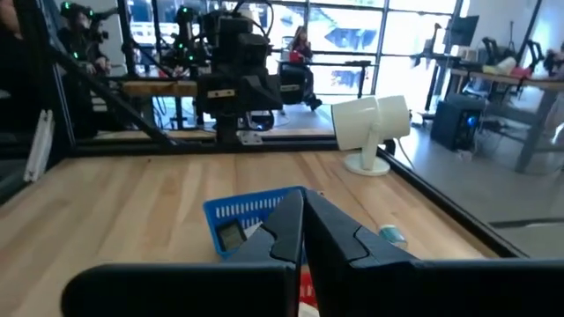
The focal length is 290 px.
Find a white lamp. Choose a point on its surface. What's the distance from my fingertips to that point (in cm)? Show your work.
Where the fingertips would meet: at (308, 204), depth ≈ 10.9 cm
White lamp: at (371, 121), depth ≈ 58.0 cm
Ahead = object depth − fingertip depth = 58.0 − 10.9 = 47.1 cm
Right of the fingertips ≈ 17.3 cm
Down from the fingertips ≈ -8.7 cm
Distance = √(ahead² + right² + down²) = √(47.1² + 17.3² + (-8.7)²) = 50.9 cm
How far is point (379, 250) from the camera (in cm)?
6.2
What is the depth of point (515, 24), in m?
3.369
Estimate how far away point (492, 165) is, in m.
2.897
